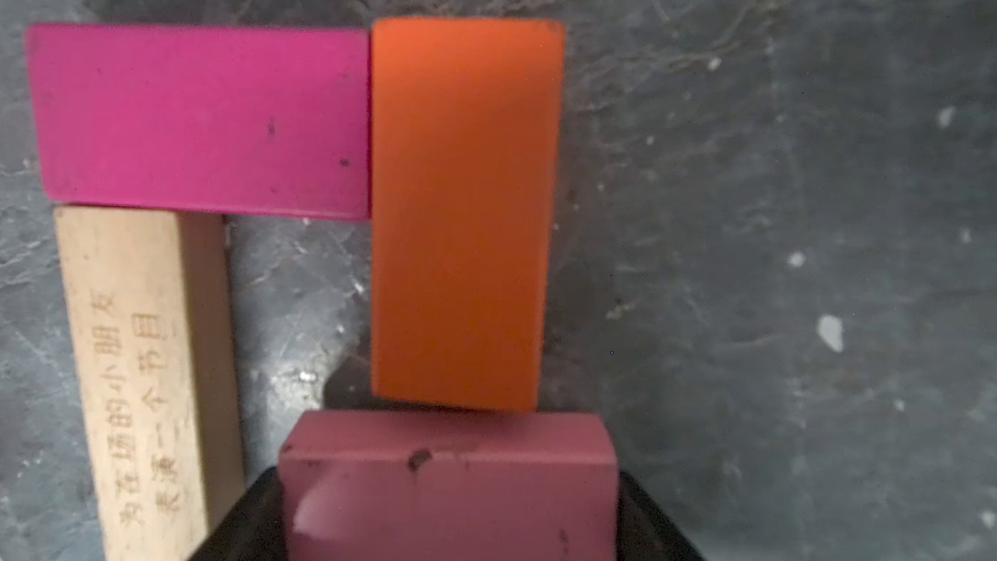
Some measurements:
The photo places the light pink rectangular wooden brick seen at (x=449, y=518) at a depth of 8.3 cm.
